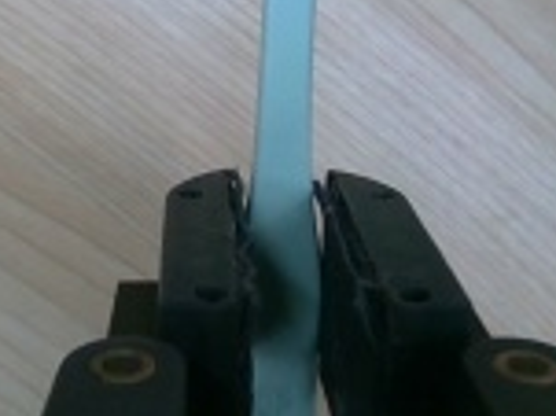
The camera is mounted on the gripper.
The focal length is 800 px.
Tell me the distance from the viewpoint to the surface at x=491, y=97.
Roughly 0.176 metres
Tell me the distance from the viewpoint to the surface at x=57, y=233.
Roughly 0.175 metres
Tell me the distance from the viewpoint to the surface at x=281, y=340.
Roughly 0.099 metres
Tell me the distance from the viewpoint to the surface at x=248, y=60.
Roughly 0.174 metres
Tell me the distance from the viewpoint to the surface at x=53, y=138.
Roughly 0.174 metres
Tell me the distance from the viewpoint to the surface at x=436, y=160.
Roughly 0.176 metres
